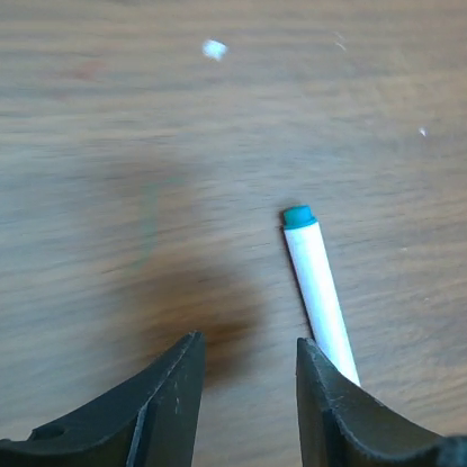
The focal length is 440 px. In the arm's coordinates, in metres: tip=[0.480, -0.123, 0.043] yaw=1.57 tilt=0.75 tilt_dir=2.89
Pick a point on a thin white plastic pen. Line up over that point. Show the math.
Thin white plastic pen: at (302, 230)
Spot straight below the gripper: (236, 329)
Gap right in the picture ~ 0.024 m
Gap up in the picture ~ 0.039 m
Picture right, in the arm's axes = (cos(yaw), sin(yaw)) = (cos(1.57), sin(1.57)) = (0.001, 1.000)
Picture up, in the arm's axes = (-sin(yaw), cos(yaw)) = (-1.000, 0.001)
Move = gap right * picture right + gap up * picture up = 0.024 * (0.001, 1.000) + 0.039 * (-1.000, 0.001) = (-0.039, 0.024) m
New position = tip + move = (0.480, -0.123) + (-0.039, 0.024) = (0.441, -0.099) m
Distance to move = sqrt((-0.039)**2 + 0.024**2) = 0.046 m
Lined up already (within 0.02 m)? 0.046 >= 0.02, so no
